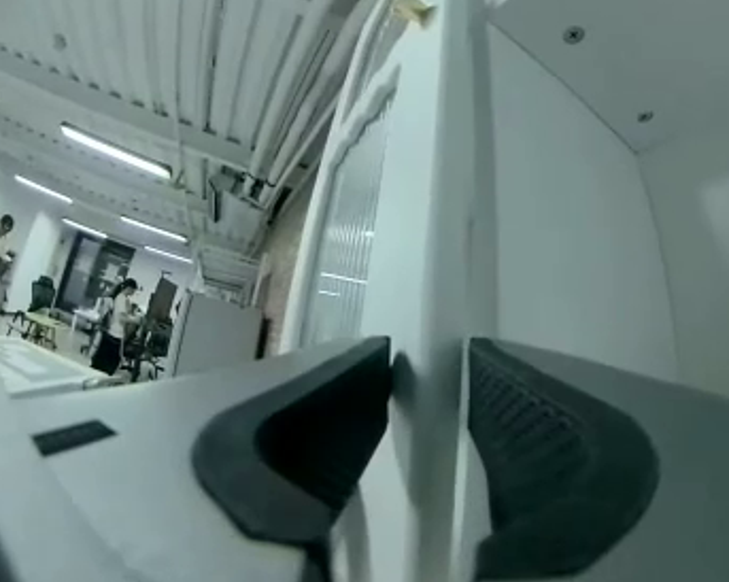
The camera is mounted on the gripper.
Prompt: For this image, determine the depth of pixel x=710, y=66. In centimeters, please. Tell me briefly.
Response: Looks like 11 centimeters.

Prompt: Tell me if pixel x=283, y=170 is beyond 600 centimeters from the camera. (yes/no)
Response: no

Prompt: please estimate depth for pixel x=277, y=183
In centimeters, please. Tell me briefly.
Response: About 250 centimeters from the camera.

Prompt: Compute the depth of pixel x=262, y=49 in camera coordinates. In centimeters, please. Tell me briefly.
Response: Roughly 161 centimeters.

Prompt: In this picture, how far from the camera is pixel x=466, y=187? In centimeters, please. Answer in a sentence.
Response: It's about 13 centimeters away.

